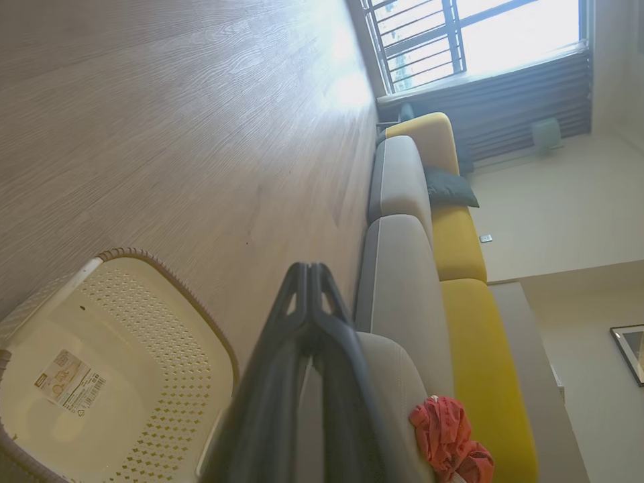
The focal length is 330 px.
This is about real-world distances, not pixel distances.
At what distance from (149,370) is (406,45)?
154.82 inches

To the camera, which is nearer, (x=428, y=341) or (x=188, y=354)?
(x=188, y=354)

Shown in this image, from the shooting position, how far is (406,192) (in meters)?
2.041

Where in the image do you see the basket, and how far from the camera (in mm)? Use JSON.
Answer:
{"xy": [186, 402], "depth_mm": 507}

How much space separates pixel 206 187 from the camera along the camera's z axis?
754mm

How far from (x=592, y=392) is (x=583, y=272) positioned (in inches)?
31.15

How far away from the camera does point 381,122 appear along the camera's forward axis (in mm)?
3233

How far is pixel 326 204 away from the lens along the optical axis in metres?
1.461

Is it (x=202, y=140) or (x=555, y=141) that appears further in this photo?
(x=555, y=141)

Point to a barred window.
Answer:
(481, 33)

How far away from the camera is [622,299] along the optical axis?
2.300m

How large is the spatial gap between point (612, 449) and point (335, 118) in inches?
92.26

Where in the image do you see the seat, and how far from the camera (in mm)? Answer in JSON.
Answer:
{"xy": [401, 296], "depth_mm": 1413}

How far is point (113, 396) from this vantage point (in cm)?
46.6

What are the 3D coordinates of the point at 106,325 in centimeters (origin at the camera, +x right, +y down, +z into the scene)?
(-31.6, 12.3, 47.5)

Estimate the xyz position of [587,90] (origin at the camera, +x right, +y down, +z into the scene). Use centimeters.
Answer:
(268.9, -153.1, 319.2)

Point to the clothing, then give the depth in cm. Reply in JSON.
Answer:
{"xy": [448, 439], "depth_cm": 63.4}

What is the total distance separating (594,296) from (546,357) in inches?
37.06

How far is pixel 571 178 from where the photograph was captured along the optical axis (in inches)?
118.26

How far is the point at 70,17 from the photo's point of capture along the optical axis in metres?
0.510
